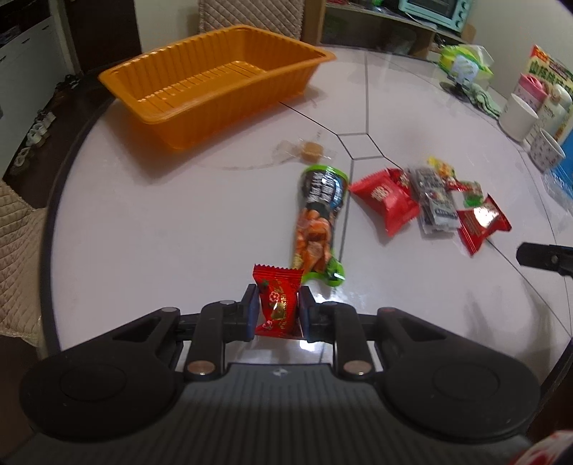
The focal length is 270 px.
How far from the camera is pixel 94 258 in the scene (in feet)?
0.654

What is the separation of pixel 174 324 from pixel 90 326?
0.150 meters

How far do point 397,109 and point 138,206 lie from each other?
15.42 inches

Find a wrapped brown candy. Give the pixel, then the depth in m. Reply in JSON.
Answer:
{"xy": [311, 149], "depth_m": 0.273}

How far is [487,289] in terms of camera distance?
0.685 ft

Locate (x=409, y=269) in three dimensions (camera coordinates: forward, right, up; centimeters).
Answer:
(21.8, 11.6, -3.9)

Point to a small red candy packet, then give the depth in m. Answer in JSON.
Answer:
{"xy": [278, 299], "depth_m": 0.142}

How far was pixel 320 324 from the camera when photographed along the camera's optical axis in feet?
0.320

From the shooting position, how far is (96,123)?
30.8 centimetres

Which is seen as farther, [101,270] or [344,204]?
[344,204]

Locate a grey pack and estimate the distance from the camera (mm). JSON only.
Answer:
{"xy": [435, 204], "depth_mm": 232}

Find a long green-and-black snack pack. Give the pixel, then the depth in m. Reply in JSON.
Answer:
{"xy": [319, 218], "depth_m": 0.205}

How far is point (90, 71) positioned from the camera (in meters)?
2.003

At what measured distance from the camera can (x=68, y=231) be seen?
0.691 feet

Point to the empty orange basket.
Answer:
[215, 89]

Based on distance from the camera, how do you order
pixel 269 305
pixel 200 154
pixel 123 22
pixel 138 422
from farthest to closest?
pixel 123 22 > pixel 200 154 > pixel 269 305 > pixel 138 422

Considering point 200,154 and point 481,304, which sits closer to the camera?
point 481,304

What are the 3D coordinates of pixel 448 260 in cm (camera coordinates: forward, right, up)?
(22.5, 16.8, -3.4)

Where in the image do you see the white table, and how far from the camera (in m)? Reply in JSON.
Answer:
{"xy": [161, 222], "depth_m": 0.226}

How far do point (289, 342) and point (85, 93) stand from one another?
2745 mm

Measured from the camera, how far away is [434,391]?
0.045 metres

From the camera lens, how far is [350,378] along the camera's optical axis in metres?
0.057

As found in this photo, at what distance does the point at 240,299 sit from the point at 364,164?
7.83 inches
